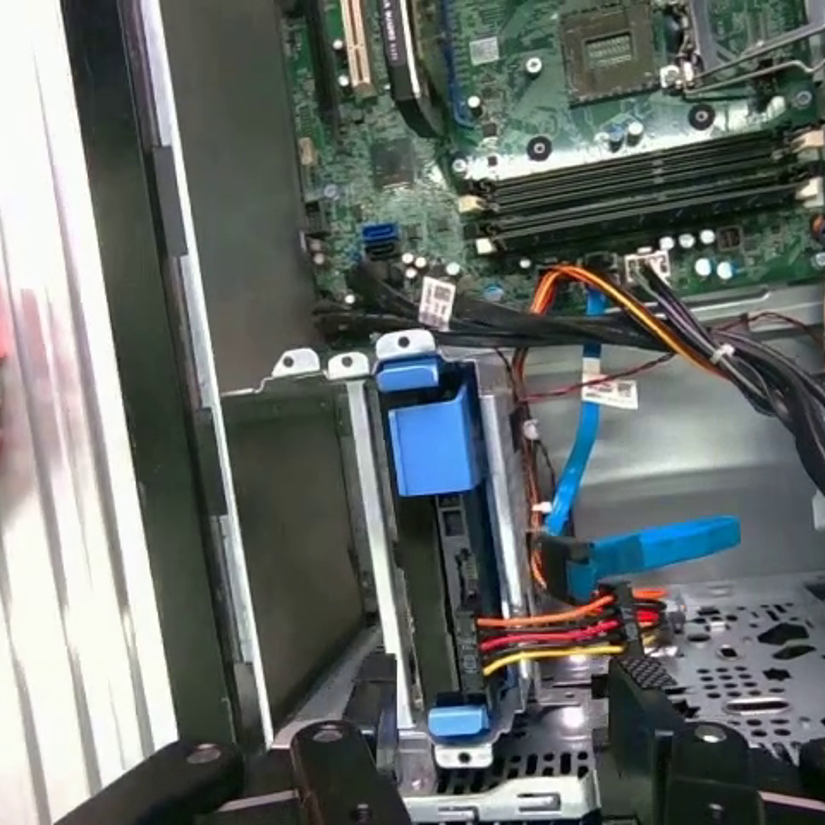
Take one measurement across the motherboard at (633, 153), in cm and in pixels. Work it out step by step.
Actual span: about 24.9 cm
Edges: (298, 153), (822, 153)
Span in the image = 822 - 298 = 524 px
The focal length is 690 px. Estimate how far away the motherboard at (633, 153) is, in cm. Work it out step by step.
Distance from the camera = focal length * actual span / span in the image = 690 * 24.9 / 524 = 32.8 cm
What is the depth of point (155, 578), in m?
0.200
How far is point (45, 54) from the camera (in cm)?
39.2
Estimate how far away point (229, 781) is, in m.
0.099
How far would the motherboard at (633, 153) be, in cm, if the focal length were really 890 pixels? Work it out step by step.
Distance from the camera = focal length * actual span / span in the image = 890 * 24.9 / 524 = 42.3 cm
